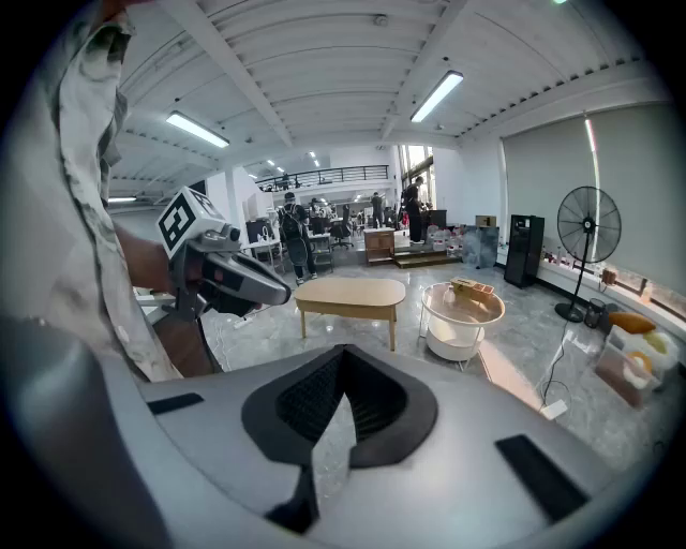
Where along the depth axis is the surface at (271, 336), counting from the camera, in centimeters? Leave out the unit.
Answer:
162
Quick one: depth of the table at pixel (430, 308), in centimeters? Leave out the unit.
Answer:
109
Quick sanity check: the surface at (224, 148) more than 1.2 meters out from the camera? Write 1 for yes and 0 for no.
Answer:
1
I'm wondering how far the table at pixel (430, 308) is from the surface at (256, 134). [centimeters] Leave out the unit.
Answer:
402
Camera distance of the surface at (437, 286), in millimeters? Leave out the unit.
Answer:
1330
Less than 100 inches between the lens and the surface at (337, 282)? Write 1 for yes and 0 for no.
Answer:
1
